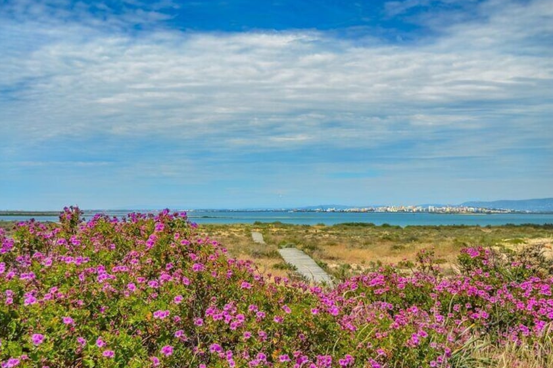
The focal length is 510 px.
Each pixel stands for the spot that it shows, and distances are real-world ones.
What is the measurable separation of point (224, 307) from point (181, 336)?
533 mm

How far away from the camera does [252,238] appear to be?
40.0 m

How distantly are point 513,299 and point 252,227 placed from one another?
56.9 m

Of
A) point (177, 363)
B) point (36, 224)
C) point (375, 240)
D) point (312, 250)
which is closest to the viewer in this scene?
point (177, 363)

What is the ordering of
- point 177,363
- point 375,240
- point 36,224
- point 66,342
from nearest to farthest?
point 66,342 < point 177,363 < point 36,224 < point 375,240

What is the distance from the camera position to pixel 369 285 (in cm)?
652

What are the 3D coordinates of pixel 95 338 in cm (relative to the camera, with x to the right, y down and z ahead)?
(-112, 95, 317)

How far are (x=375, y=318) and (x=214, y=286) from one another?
4.95 ft

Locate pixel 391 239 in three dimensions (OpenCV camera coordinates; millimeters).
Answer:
(8960, 4333, 39945)

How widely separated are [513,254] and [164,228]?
224 inches

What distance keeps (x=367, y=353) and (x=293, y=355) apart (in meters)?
0.59

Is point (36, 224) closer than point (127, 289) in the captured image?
No

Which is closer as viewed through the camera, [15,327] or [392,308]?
[15,327]

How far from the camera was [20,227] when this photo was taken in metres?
6.49

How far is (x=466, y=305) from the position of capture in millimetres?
5744

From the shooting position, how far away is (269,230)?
55971 mm

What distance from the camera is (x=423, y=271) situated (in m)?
7.77

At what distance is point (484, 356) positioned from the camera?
16.3 ft

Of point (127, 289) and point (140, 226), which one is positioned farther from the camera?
point (140, 226)

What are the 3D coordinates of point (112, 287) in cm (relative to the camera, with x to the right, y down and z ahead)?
(-121, 76, 377)

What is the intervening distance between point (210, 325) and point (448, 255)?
879 inches

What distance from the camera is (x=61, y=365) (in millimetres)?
2937

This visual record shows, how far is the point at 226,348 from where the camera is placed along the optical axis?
409 cm
